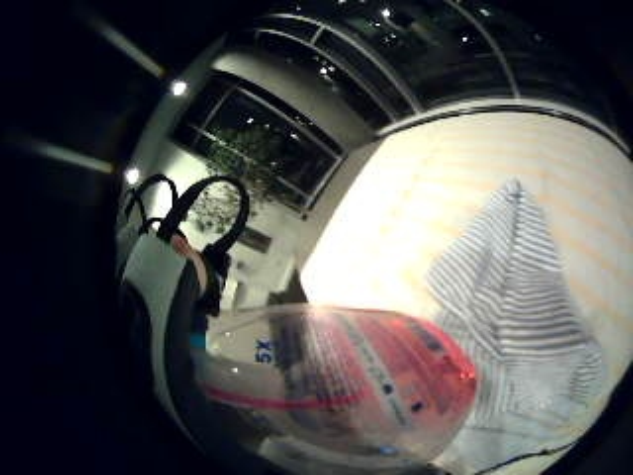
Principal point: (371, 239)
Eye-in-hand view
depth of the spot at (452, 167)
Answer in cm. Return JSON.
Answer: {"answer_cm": 40.8}
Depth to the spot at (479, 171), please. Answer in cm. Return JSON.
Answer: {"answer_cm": 32.4}
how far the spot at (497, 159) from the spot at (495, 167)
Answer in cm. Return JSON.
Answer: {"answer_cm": 3.4}
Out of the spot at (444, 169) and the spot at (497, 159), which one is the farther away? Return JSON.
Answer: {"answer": "spot at (444, 169)"}
